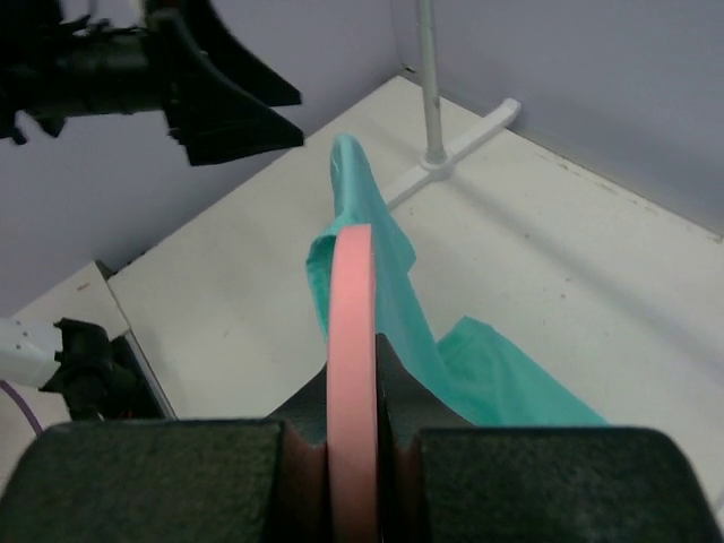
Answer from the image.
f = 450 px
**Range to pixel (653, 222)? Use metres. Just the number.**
0.621

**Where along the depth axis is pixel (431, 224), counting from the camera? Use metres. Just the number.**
0.701

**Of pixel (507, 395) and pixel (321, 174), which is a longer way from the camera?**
pixel (321, 174)

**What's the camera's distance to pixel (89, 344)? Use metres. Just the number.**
0.544

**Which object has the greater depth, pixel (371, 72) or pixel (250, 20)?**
pixel (371, 72)

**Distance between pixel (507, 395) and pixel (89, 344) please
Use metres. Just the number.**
0.509

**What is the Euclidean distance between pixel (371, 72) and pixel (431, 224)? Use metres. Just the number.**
0.441

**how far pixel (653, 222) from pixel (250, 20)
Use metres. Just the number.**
0.699

